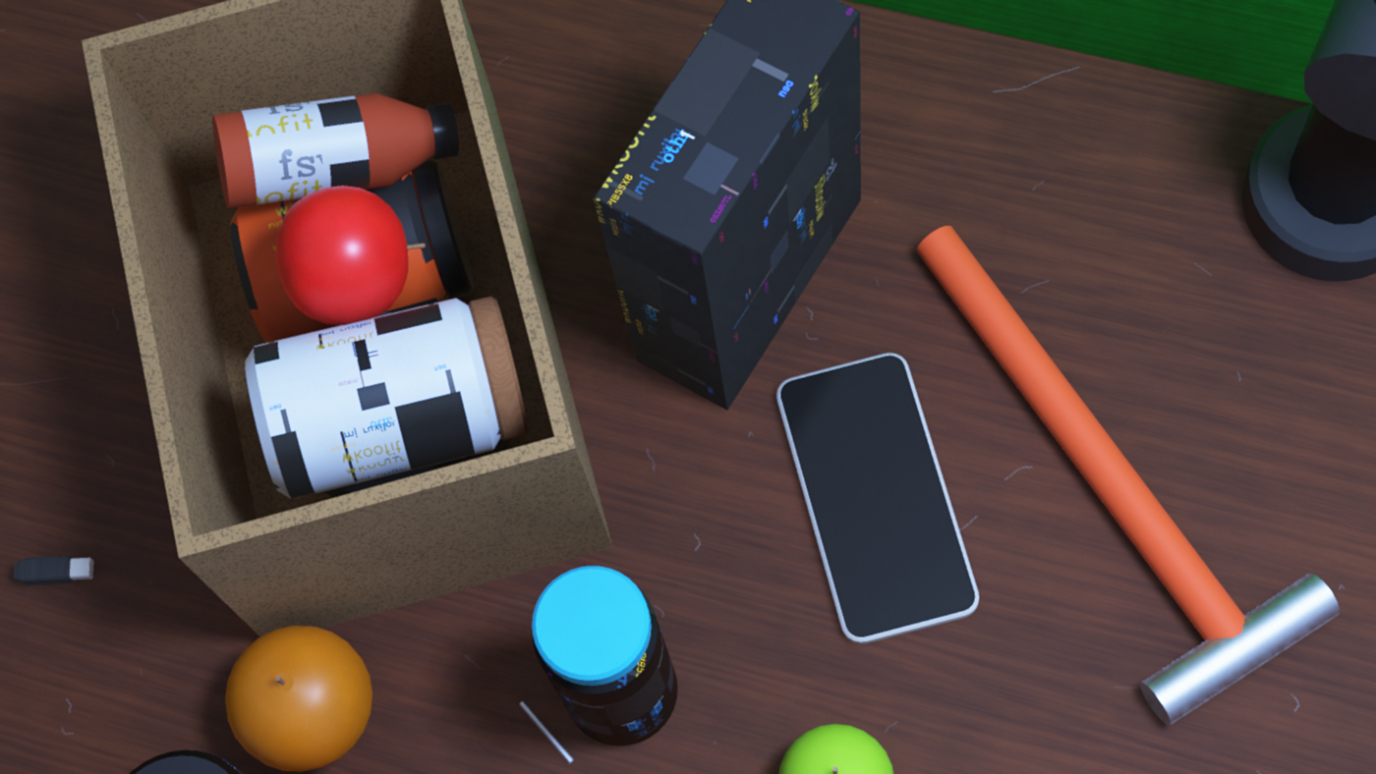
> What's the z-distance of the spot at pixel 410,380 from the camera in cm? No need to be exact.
approx. 111 centimeters
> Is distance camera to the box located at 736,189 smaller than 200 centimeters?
yes
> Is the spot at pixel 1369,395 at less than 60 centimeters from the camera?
no
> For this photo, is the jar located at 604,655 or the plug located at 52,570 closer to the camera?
the jar
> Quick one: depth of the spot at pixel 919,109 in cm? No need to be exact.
approx. 132 centimeters
